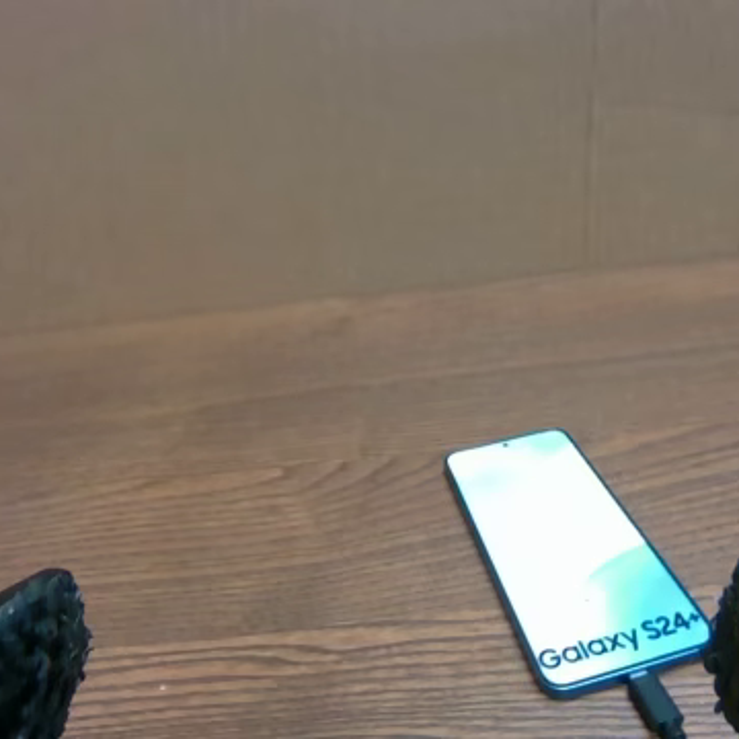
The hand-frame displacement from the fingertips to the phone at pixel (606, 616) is 83 millimetres right, 144 millimetres down and 135 millimetres forward.
